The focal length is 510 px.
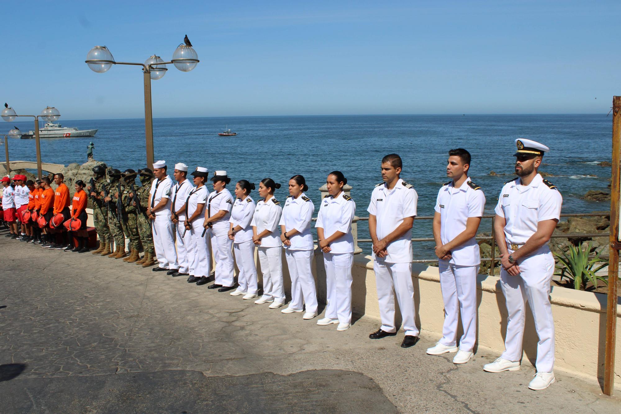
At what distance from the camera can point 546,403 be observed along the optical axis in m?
4.07

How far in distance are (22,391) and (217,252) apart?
357cm

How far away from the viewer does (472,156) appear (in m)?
60.0

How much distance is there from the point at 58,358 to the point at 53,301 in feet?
7.26

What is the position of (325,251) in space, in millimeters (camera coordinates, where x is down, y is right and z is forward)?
(527, 181, 5953)

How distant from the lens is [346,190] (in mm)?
6535

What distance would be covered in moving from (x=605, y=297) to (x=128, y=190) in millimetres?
7850

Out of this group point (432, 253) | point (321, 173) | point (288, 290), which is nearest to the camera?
point (288, 290)

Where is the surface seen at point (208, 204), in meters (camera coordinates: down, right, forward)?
(-0.04, -1.57, 7.75)

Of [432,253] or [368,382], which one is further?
[432,253]

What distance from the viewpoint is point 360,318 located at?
243 inches

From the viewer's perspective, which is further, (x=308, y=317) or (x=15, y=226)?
(x=15, y=226)

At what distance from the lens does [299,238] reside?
6.34 metres

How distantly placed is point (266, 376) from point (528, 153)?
309 centimetres

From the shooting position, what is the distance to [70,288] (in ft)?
25.6

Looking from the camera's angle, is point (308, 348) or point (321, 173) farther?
point (321, 173)

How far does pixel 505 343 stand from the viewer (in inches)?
184

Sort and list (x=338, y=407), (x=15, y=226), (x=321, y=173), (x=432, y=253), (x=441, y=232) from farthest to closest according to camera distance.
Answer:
(x=321, y=173) → (x=432, y=253) → (x=15, y=226) → (x=441, y=232) → (x=338, y=407)

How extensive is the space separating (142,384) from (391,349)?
2.45 metres

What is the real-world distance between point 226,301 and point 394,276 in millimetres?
2740

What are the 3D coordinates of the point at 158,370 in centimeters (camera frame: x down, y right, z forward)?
(156, -146, 484)

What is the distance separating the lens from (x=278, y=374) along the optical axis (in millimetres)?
4699

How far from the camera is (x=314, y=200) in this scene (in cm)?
3056
